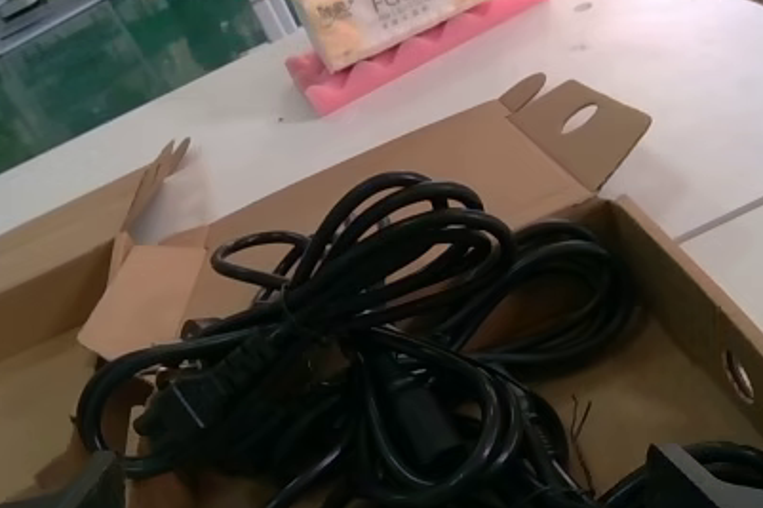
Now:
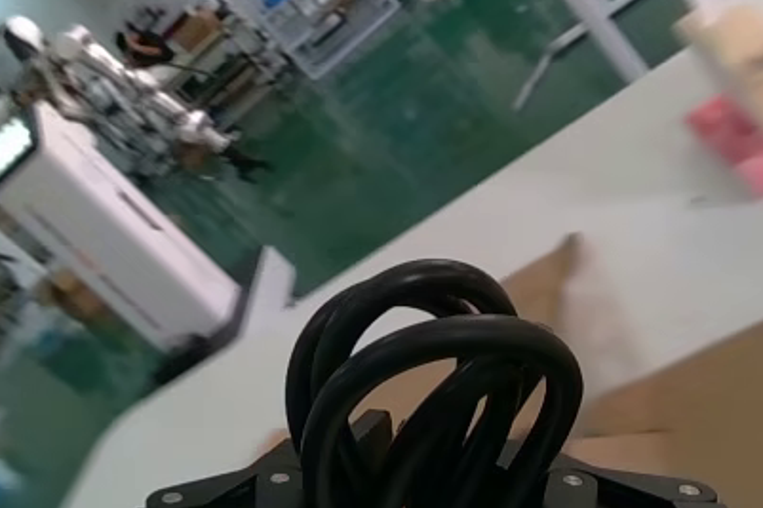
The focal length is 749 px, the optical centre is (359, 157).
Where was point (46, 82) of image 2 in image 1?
out of view
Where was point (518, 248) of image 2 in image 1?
[144, 155]
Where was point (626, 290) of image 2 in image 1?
[215, 176]
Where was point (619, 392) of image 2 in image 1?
[187, 234]
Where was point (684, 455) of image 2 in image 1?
hidden
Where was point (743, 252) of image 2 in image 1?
[298, 148]
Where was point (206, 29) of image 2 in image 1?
out of view
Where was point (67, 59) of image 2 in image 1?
out of view
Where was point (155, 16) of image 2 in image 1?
out of view
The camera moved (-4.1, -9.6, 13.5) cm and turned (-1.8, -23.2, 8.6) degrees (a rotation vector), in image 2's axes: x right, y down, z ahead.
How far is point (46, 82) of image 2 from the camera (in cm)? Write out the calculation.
Match in image 1: out of view, so can't triangulate
Depth by eye ≈ 260.6 cm
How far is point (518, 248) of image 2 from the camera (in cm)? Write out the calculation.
Match in image 1: (144, 155)
Lens distortion: small
With the camera's turn undone = (144, 155) rotated by (1.8, 23.2, -8.6) degrees = (453, 140)
Shift in y = 140 - 248 = -108 px
Pixels from centre = 140 - 157 = -17 px
Depth = (focal length * move down - pixels from centre * move ahead) / shift = (749 * (-9.6) - (-17) * 13.5) / (-108) = (-7190.4 - (-229.5)) / (-108) = -6960.9 / (-108) = 64.5 cm
